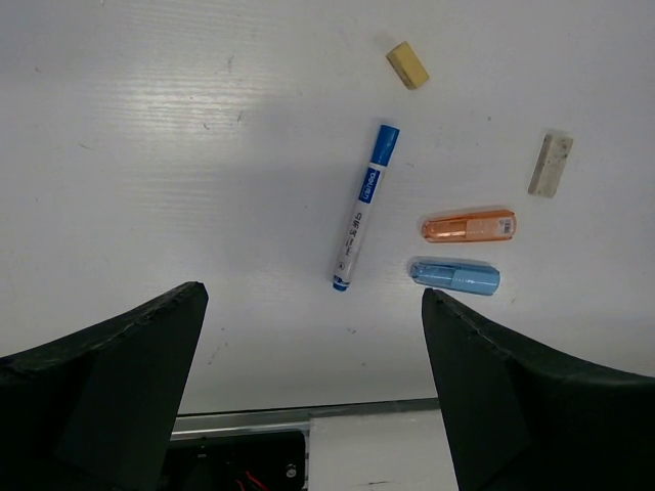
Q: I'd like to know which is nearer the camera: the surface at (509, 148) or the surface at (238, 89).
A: the surface at (238, 89)
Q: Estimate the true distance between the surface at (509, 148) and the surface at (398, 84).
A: 11.5 cm
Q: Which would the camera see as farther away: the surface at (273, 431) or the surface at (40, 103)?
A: the surface at (273, 431)
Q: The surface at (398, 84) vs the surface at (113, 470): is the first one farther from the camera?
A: yep
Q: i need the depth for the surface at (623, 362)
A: 44.7 cm
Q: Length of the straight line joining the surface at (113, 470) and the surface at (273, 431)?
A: 33.2 cm
